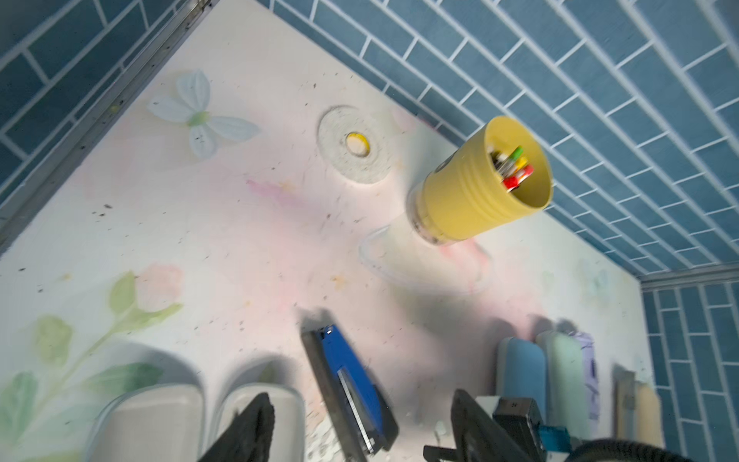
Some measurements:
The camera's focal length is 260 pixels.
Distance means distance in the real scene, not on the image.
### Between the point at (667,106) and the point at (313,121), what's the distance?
0.522 meters

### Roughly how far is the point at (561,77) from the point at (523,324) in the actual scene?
0.379 meters

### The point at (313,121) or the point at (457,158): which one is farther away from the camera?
the point at (313,121)

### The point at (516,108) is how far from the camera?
0.438 meters

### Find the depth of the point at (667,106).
0.380 meters

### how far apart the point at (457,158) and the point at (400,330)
0.226 meters

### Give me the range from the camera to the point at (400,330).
0.361 meters

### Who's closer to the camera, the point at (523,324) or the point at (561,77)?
the point at (561,77)

